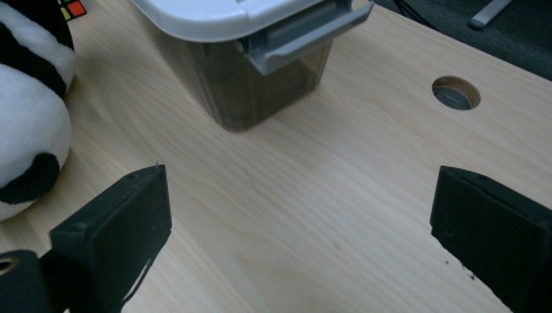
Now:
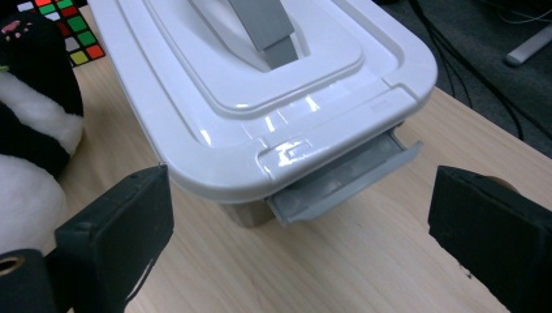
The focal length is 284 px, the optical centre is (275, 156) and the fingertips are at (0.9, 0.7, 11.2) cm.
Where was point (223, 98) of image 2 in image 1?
out of view
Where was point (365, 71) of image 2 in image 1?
out of view
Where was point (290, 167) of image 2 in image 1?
[263, 7]
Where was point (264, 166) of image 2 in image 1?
[242, 7]
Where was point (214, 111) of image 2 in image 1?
out of view
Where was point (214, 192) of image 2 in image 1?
[198, 27]
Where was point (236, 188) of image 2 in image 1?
[217, 22]
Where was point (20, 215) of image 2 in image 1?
[30, 111]
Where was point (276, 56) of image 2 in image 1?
out of view
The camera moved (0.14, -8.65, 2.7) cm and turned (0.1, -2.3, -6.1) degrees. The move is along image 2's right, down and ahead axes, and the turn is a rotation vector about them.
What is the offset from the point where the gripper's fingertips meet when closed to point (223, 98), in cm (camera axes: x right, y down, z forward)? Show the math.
In image 1: out of view, so can't triangulate
Estimated depth ≈ 14.8 cm
Right of the camera = (x − centre x) × depth / focal length = (223 − 275) × 14.8 / 284 = -2.7 cm
Down from the camera = (y − centre y) × depth / focal length = (98 − 156) × 14.8 / 284 = -3.0 cm
Offset = (right, down, depth) − fingertips = (-2.7, -3.0, 14.8) − (0.9, 0.7, 11.2) = (-3.6, -3.7, 3.6) cm
Would closing now pinch that exact spot? no
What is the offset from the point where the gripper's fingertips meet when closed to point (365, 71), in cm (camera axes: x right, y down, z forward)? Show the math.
In image 1: out of view, so can't triangulate
Estimated depth ≈ 16.6 cm
Right of the camera = (x − centre x) × depth / focal length = (365 − 275) × 16.6 / 284 = 5.3 cm
Down from the camera = (y − centre y) × depth / focal length = (71 − 156) × 16.6 / 284 = -5.0 cm
Offset = (right, down, depth) − fingertips = (5.3, -5.0, 16.6) − (0.9, 0.7, 11.2) = (4.4, -5.7, 5.4) cm
Would closing now pinch that exact spot? no
